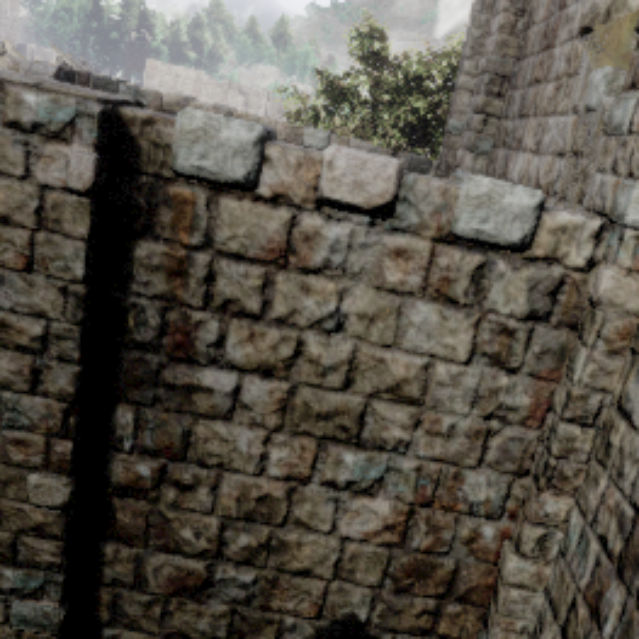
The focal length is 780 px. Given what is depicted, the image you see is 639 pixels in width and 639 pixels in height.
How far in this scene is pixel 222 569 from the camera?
23.8 ft

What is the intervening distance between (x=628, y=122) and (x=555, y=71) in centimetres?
506

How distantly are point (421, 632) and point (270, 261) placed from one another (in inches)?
154

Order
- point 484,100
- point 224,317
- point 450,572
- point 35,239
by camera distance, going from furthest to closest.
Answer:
point 484,100 > point 450,572 > point 224,317 > point 35,239

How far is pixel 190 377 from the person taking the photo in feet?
22.4

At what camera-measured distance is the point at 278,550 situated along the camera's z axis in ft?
23.6

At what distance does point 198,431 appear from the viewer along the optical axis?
6945 mm

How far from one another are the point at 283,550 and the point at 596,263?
3811 mm

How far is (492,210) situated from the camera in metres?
6.38

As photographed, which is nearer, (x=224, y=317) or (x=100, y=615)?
(x=224, y=317)

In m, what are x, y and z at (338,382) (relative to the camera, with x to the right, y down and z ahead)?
(0.18, 0.58, 6.80)

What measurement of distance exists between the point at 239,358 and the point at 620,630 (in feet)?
12.3

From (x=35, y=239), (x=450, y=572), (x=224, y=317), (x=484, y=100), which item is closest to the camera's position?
(x=35, y=239)

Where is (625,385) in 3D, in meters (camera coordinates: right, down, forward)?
(2.49, 0.55, 6.16)

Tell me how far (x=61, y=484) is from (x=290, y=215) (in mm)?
2979

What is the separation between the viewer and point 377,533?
23.3 ft

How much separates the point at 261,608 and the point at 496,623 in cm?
230

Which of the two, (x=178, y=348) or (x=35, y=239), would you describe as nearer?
(x=35, y=239)

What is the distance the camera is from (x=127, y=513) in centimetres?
715

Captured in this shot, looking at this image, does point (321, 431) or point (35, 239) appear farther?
point (321, 431)

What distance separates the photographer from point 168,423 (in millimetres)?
6940

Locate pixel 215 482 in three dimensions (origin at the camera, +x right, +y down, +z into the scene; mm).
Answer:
(-949, 1517, 7048)

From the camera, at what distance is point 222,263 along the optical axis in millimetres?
6621
